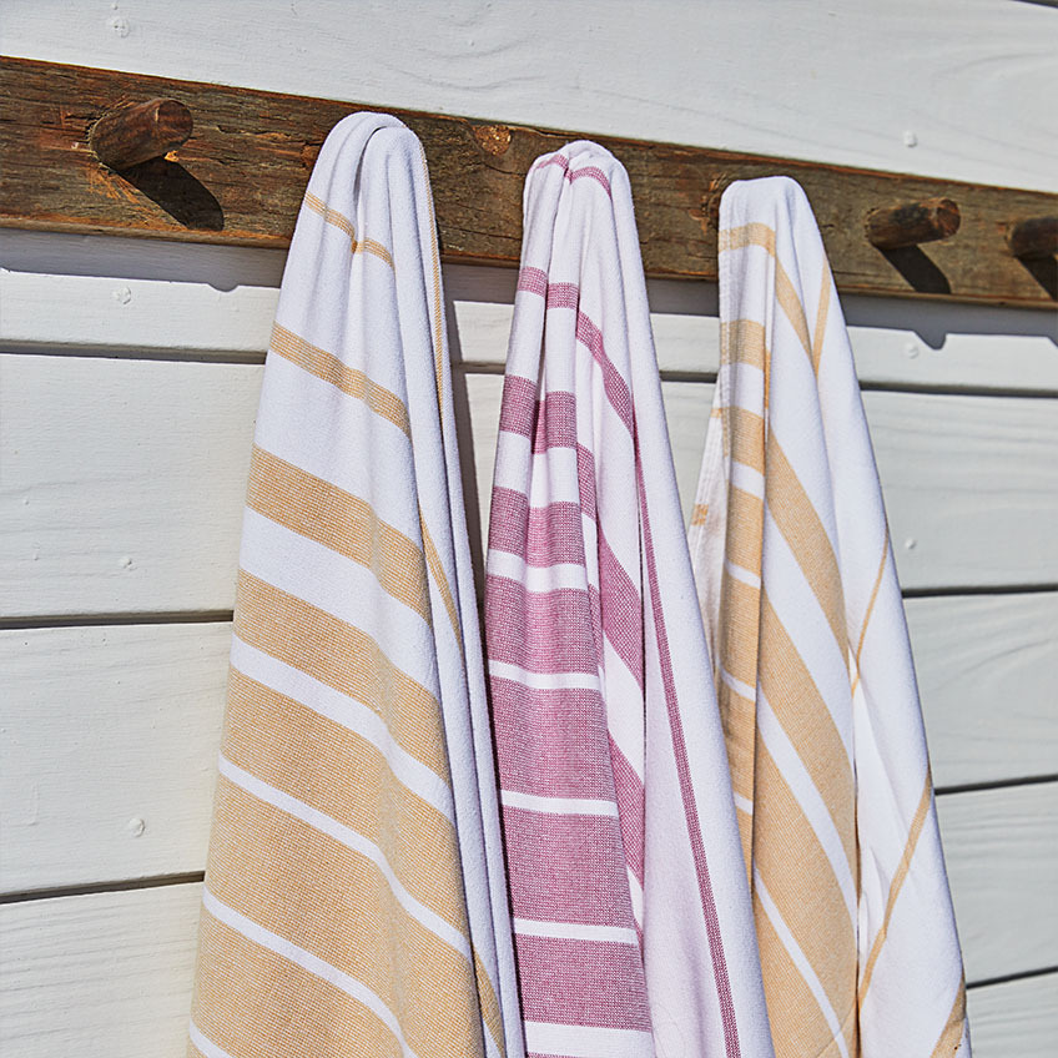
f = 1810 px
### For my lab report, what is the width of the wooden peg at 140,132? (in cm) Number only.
3.6

